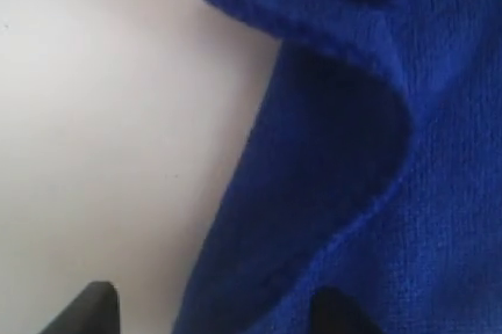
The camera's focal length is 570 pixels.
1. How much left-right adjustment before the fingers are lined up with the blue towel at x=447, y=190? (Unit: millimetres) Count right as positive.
+55
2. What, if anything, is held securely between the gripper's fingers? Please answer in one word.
Nothing
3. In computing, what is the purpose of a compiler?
Translating source code into machine code
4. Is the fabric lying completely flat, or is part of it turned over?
Part of the fabric is curled or folded over rather than lying flat.
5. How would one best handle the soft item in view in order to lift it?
Pinch its raised edge gently
